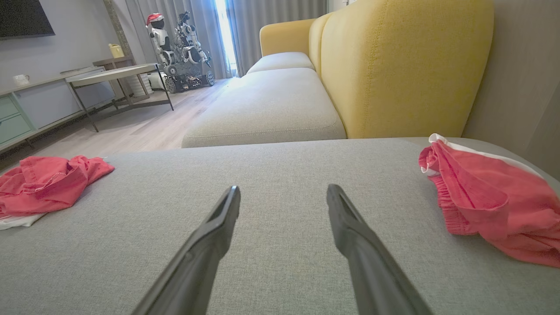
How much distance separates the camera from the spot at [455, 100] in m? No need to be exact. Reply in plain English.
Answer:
In this image, the depth of the spot at [455, 100] is roughly 0.55 m.
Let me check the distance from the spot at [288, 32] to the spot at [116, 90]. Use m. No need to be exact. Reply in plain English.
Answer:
Taking depth into account, the spot at [288, 32] and the spot at [116, 90] are 2.21 m apart.
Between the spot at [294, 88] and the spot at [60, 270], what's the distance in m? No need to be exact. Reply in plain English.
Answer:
The direct distance between the spot at [294, 88] and the spot at [60, 270] works out to 0.98 m.
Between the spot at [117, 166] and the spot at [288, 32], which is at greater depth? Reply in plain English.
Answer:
Comparing the spot at [288, 32] and the spot at [117, 166], the more distant object is the spot at [288, 32].
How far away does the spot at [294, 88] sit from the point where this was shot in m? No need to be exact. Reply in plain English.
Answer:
The spot at [294, 88] lies at roughly 1.01 m from the camera.
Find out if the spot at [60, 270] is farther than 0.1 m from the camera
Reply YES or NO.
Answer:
YES
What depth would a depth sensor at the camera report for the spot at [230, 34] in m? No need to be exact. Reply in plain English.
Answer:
The spot at [230, 34] sits 3.37 m from the camera.
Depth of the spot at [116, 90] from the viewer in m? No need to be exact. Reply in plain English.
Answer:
In camera coordinates, the spot at [116, 90] has a depth of 2.58 m.
